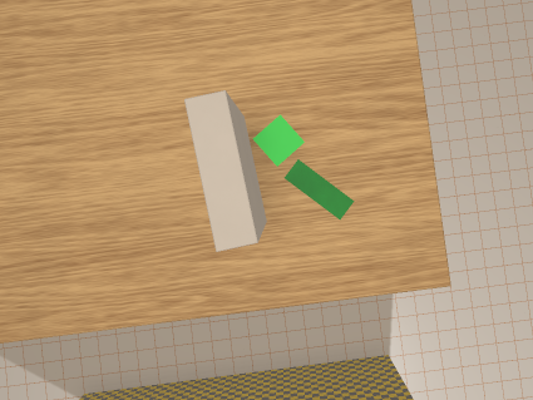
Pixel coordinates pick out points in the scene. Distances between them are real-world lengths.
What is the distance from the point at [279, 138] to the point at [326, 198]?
~10.0 cm
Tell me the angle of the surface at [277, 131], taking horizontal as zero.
~0 deg
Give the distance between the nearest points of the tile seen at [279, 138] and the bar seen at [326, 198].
~1.1 cm
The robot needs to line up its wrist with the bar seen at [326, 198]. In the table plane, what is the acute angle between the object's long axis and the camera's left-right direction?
~37 deg
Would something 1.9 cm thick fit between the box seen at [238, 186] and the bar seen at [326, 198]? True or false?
True
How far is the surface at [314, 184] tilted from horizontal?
~0 deg
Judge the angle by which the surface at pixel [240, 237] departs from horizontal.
~0 deg
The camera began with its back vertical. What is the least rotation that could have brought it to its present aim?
~86 deg
